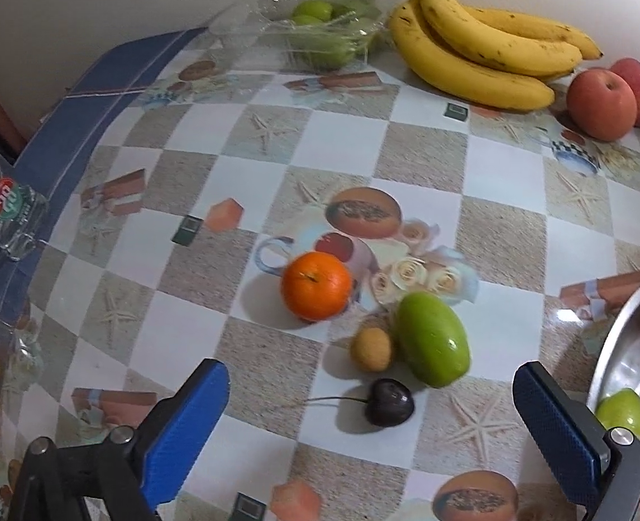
Find the distance between the point at (430, 347) and the camera.
15.8 centimeters

What's the depth of the point at (185, 250) in this frame?
24.2 centimeters

Which is the more faraway one, the point at (325, 19) or the point at (623, 344)?
The point at (325, 19)

